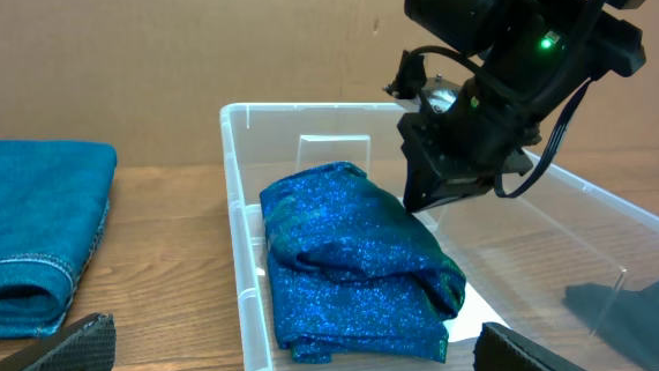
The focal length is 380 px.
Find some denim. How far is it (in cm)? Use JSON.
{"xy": [16, 203], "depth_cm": 36.8}
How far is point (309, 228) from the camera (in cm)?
31.7
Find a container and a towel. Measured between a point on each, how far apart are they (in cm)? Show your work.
Container: at (547, 242), depth ~ 32.8 cm
Towel: at (367, 283), depth ~ 29.3 cm
Offset across the image ~ 16.9 cm
Depth offset = 32.8 - 29.3 = 3.5 cm
Straight-line distance = sqrt(offset across the image**2 + depth offset**2) = sqrt(16.9**2 + 3.5**2) = 17.3 cm
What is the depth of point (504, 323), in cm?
33.6
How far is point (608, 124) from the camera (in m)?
0.750
